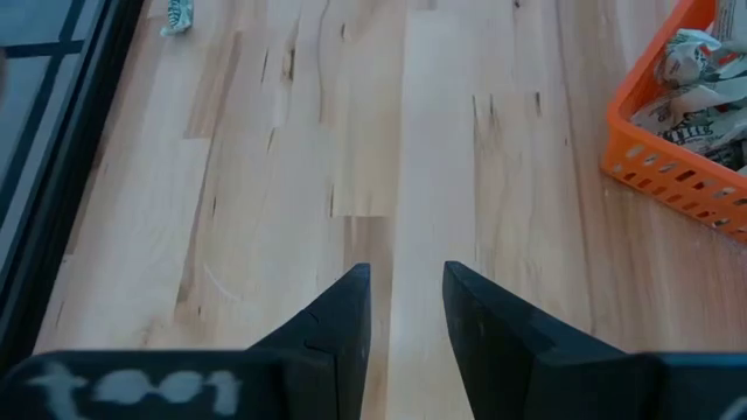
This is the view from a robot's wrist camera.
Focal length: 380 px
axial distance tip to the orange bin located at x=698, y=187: 5.3 centimetres
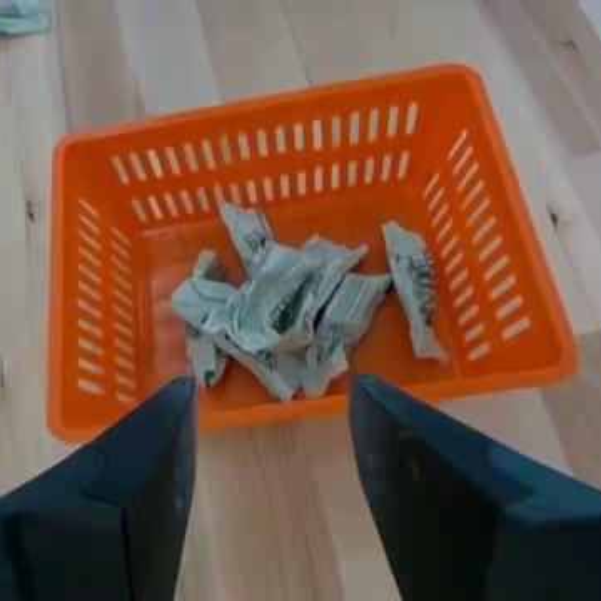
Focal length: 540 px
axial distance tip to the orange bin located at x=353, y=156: 12.6 centimetres
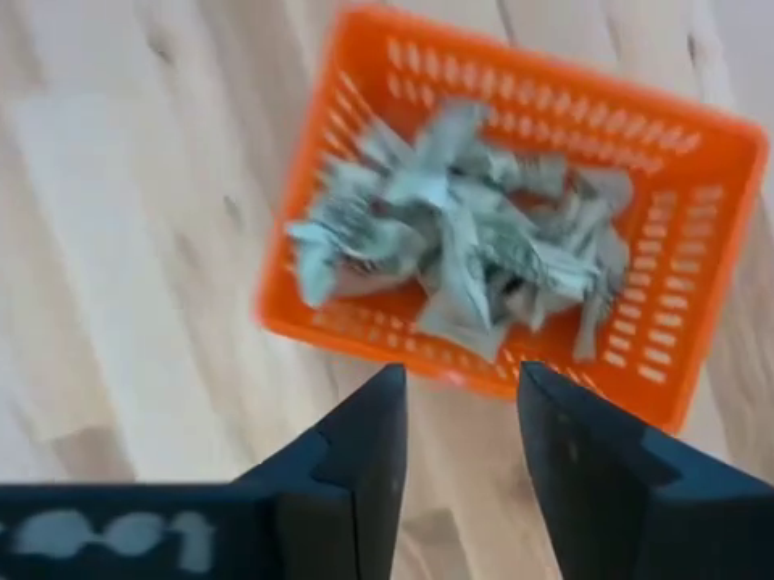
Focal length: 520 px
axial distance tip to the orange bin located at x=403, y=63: 11.4 centimetres
